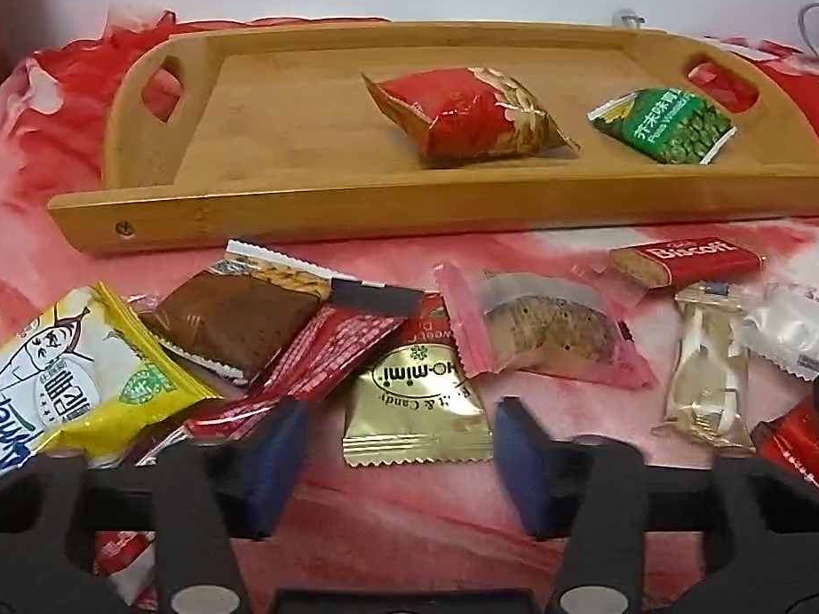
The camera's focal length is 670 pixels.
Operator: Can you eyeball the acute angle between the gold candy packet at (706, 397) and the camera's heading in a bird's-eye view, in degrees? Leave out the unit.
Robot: 16
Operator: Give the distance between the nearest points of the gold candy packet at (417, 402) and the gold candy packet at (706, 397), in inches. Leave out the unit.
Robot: 2.1
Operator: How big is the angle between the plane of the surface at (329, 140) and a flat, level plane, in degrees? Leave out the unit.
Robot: 2
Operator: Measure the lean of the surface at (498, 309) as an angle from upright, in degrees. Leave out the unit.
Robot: 72
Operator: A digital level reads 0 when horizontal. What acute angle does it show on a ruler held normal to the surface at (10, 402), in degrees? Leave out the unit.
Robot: 85
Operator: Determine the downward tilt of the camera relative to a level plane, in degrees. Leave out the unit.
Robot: 40
